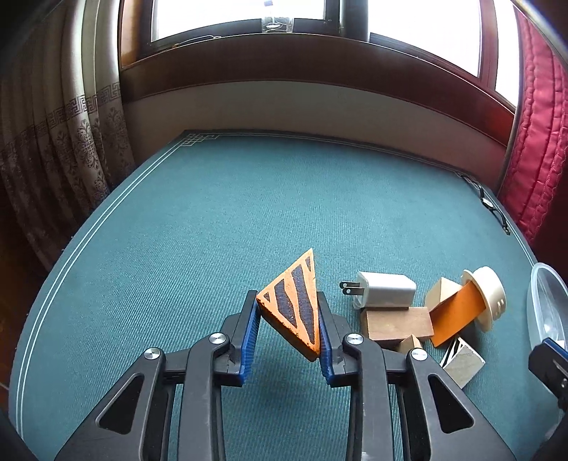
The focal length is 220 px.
**What depth does the camera see the white charger plug seen at (385, 291) at in meters?**
Around 0.144 metres.

**Is the green table mat seen at (213, 213) at a shallower depth than point (317, 129)? Reply YES or NO.**
YES.

**Estimate depth: point (340, 135). [meters]**
Around 0.432 metres.

**Report the depth value at point (235, 190). [meters]**
Around 0.273 metres.

